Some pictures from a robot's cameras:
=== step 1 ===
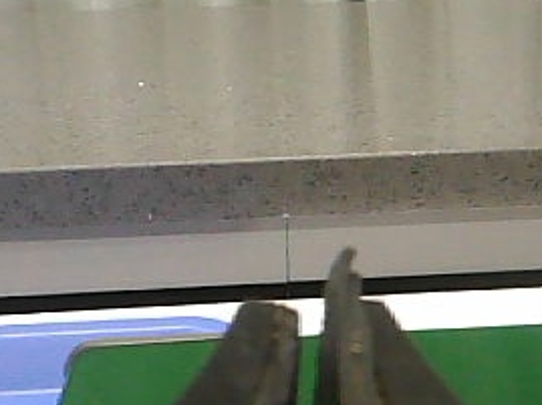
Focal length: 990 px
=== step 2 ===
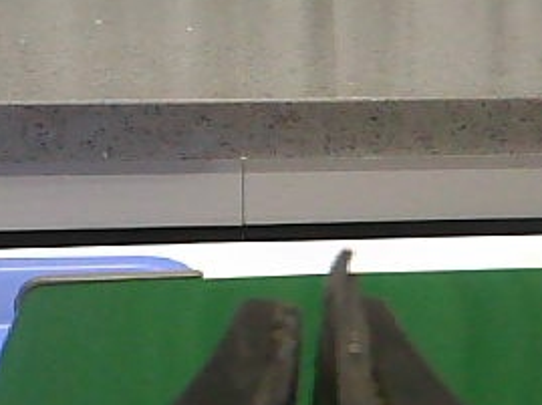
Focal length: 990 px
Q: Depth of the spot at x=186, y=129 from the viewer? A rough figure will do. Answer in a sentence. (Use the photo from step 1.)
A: The distance between the lens and the spot at x=186, y=129 is 687 millimetres.
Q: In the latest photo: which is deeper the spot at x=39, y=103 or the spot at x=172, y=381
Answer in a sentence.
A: Checking the spot at x=39, y=103 against the spot at x=172, y=381, the farther from the camera turns out to be the spot at x=39, y=103.
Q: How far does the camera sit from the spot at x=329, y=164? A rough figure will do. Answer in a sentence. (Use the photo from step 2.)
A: The spot at x=329, y=164 lies at roughly 624 millimetres from the camera.
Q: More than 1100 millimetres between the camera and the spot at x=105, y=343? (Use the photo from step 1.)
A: No.
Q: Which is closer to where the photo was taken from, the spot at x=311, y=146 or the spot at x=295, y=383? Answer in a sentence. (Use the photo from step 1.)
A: The spot at x=311, y=146 and the spot at x=295, y=383 differ in depth, and the closer of them is the spot at x=295, y=383.
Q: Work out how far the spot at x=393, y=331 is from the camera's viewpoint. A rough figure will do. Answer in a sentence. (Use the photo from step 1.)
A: The distance from the camera to the spot at x=393, y=331 is 109 millimetres.
